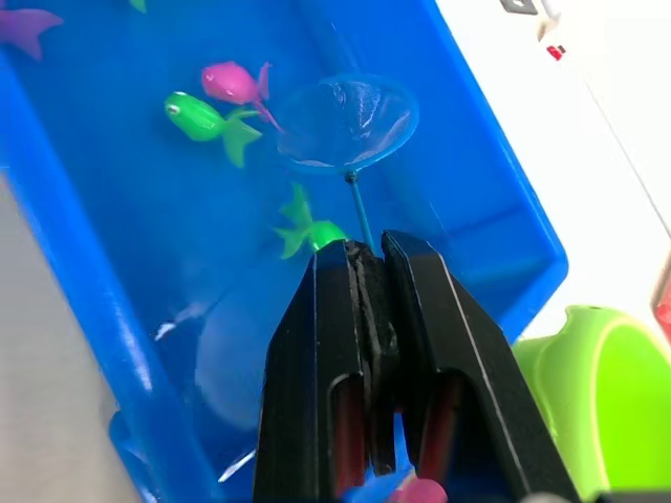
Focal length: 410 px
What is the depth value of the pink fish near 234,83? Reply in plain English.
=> The pink fish near 234,83 lies at roughly 0.199 metres from the camera.
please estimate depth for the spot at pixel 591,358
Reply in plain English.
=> The estimated depth of the spot at pixel 591,358 from the camera is 0.172 metres.
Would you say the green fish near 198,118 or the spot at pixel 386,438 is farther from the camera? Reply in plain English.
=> Between the green fish near 198,118 and the spot at pixel 386,438, the greater distance from the camera belongs to the green fish near 198,118.
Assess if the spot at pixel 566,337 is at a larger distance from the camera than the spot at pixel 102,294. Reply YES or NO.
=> YES
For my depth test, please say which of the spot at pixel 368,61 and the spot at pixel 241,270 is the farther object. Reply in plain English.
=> Depth comparison of the spot at pixel 368,61 and the spot at pixel 241,270: the farther is the spot at pixel 368,61.
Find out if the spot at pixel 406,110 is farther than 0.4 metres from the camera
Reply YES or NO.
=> NO
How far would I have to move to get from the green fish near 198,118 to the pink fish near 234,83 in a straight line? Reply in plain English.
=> The straight-line distance between the green fish near 198,118 and the pink fish near 234,83 is 0.030 metres.
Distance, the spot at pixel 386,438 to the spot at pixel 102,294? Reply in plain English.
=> Straight-line distance, the spot at pixel 386,438 to the spot at pixel 102,294: 0.071 metres.
